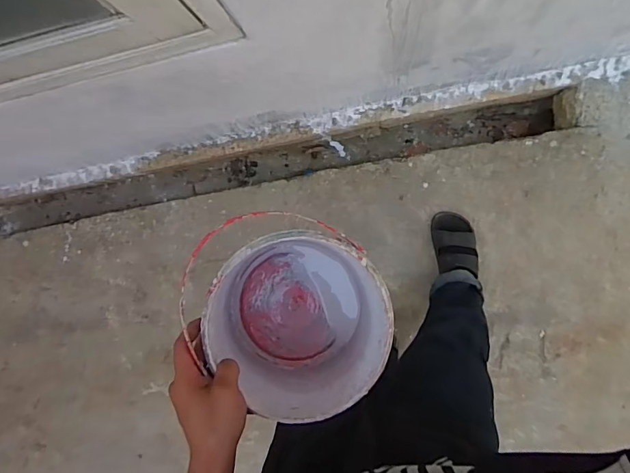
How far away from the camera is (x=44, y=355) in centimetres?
145.5

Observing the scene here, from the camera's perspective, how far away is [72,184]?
146.4cm

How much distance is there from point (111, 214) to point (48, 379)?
58.4cm

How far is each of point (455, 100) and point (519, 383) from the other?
82.6 centimetres

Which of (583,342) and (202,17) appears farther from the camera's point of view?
(583,342)

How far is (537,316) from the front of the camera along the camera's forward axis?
4.110ft

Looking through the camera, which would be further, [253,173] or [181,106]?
[253,173]

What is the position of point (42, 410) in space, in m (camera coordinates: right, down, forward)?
(-0.919, 0.585, 1.497)

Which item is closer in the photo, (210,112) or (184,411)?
(184,411)

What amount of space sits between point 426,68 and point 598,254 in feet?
2.286

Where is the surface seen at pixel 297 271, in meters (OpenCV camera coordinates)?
(-0.024, 0.049, 0.623)

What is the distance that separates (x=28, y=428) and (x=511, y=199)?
171.9 centimetres

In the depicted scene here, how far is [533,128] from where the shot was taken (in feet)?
4.846

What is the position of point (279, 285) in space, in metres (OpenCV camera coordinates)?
(-0.050, 0.068, 0.621)

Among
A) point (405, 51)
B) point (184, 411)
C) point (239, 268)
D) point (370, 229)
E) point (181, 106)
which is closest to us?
point (184, 411)

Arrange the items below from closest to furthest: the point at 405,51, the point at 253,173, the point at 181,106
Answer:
1. the point at 405,51
2. the point at 181,106
3. the point at 253,173

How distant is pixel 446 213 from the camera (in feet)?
4.136

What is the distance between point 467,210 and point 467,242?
0.102 m

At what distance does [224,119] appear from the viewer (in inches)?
48.53

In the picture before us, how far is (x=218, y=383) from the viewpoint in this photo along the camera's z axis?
40.2 centimetres

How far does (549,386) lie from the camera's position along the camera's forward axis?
126.8 cm

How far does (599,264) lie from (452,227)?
41.2cm

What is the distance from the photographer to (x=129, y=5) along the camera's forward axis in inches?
22.21
